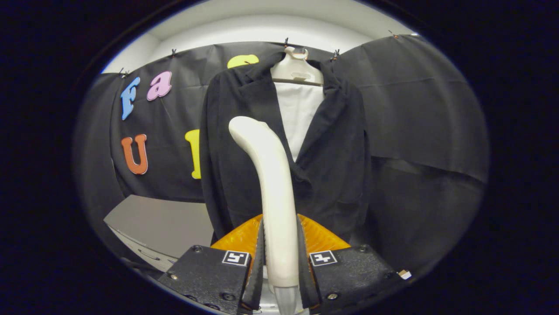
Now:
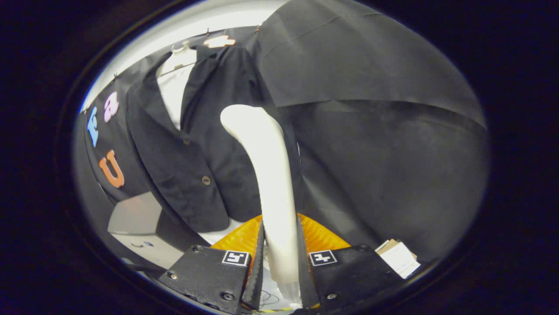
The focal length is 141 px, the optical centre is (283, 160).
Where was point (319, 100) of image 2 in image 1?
[391, 157]
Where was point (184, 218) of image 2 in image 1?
hidden
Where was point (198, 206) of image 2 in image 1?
hidden
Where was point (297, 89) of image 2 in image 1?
[374, 140]
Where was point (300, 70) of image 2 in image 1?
[382, 124]
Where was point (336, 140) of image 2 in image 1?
[394, 193]
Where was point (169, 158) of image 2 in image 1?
hidden
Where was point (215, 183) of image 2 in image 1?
hidden
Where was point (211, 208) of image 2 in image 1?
hidden
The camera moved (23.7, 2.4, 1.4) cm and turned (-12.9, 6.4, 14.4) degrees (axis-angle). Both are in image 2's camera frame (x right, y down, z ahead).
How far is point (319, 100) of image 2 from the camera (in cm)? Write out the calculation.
In image 1: (391, 157)
Lens distortion: too large to triangulate
Depth ≈ 45.3 cm
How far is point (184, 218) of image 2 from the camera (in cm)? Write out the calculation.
In image 1: hidden, so can't triangulate
Depth ≈ 33.3 cm
